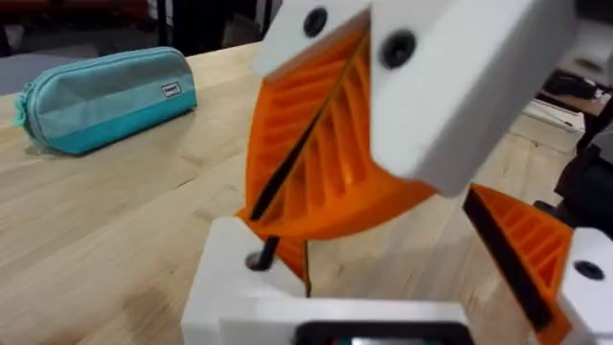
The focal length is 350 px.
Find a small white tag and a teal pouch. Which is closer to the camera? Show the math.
Small white tag: pixel (171, 90), depth ≈ 49.3 cm
Teal pouch: pixel (103, 96), depth ≈ 42.3 cm
Compare the depths: 42.3 < 49.3
Closer: teal pouch
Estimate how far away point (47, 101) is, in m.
0.376
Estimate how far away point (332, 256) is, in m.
0.359
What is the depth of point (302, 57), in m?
0.138
